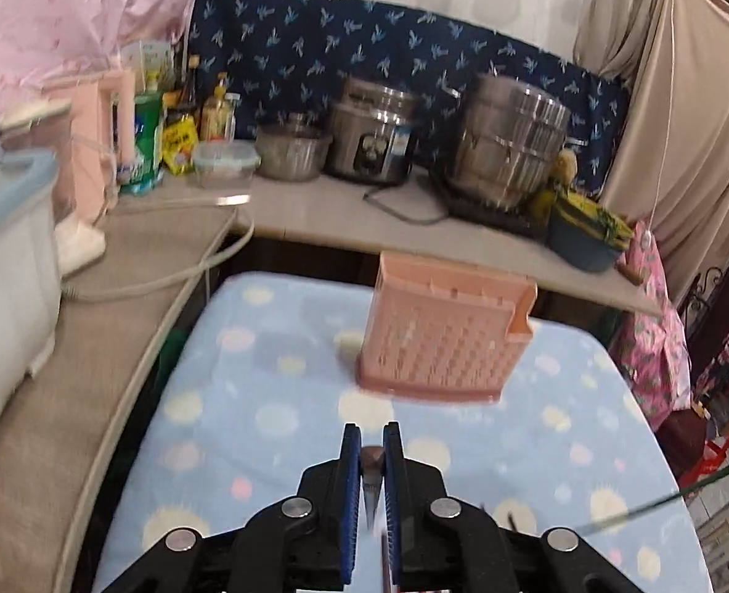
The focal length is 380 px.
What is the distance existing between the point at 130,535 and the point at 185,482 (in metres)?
0.074

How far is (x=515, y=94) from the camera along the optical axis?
718 millimetres

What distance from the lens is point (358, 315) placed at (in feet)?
1.784

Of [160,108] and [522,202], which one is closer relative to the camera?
[160,108]

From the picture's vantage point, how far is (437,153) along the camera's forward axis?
1.170m

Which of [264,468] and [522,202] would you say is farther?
[522,202]

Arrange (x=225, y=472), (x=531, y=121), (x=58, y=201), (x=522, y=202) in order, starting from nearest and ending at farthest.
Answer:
(x=225, y=472)
(x=58, y=201)
(x=531, y=121)
(x=522, y=202)

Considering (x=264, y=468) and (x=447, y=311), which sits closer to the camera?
(x=264, y=468)

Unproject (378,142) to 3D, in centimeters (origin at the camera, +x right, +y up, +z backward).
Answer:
(3.1, 36.8, -85.6)

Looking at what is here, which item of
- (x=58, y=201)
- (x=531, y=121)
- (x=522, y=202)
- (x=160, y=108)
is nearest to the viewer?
(x=58, y=201)

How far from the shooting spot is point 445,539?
65 mm

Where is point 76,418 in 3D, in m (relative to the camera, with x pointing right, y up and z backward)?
(-0.244, -0.095, -0.239)

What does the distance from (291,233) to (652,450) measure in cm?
69.0

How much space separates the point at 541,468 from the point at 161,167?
99.1 centimetres

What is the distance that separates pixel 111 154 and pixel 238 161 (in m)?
0.290

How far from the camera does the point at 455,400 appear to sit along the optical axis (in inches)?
17.04

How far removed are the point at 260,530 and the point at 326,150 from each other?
0.911 m

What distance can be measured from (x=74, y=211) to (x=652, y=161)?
1518 mm

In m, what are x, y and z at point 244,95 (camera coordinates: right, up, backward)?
(-0.380, 0.648, -1.052)

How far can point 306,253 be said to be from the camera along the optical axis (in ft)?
2.335

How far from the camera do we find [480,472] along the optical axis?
35.1cm

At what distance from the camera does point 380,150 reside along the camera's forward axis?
86.8 centimetres

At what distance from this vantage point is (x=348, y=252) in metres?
0.710
